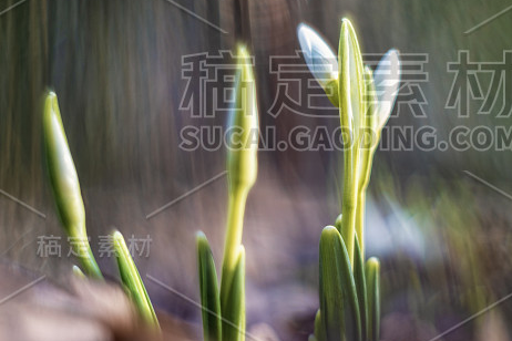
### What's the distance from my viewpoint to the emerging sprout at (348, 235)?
25.3 cm.

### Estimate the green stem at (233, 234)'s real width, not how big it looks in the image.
0.4 cm.

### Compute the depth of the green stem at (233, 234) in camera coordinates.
25.0 cm.

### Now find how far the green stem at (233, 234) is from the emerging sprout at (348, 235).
3.2 cm.

